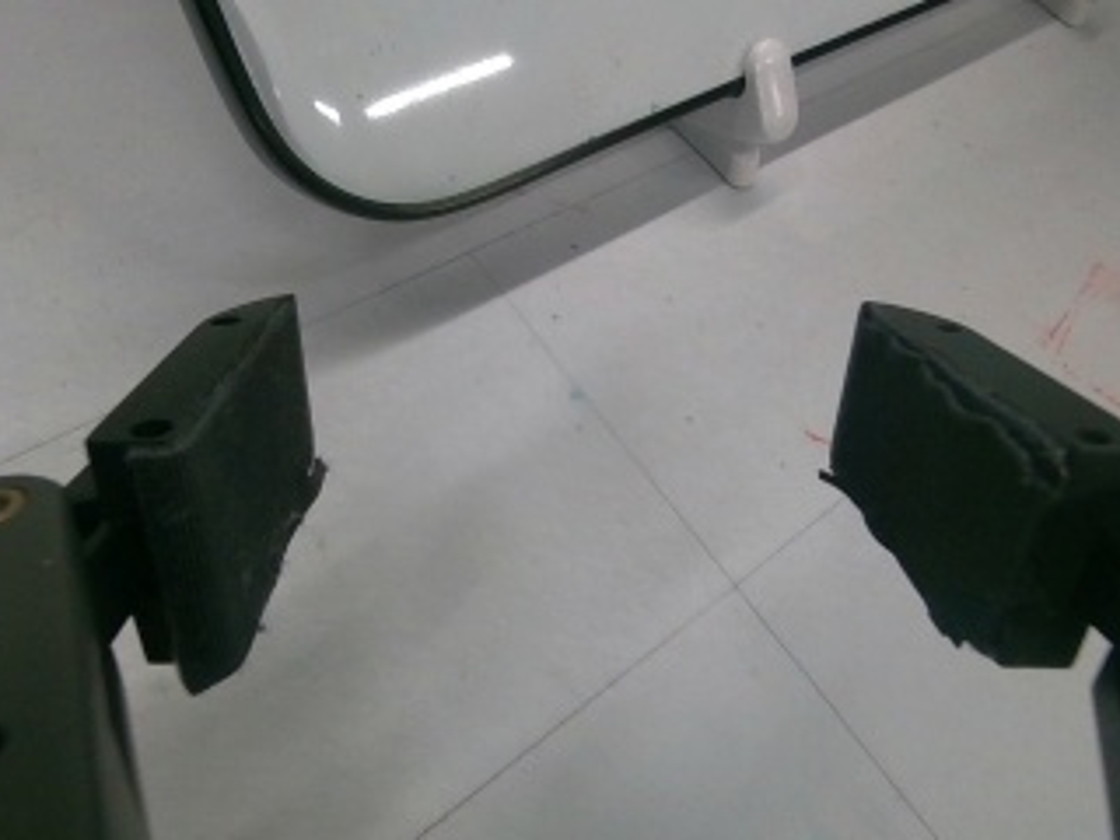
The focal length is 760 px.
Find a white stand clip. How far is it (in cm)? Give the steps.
Location: (743, 124)
Edge pixels: (706, 160), (792, 73)
Apparent span = √((792 − 706)² + (160 − 73)²) = 122 px
True span ≈ 2.9 cm
Depth = focal length × true span / apparent span = 760 × 2.9 / 122 = 18.1 cm
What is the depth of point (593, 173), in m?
0.193
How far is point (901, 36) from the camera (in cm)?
24.4
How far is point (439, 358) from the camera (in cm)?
16.0
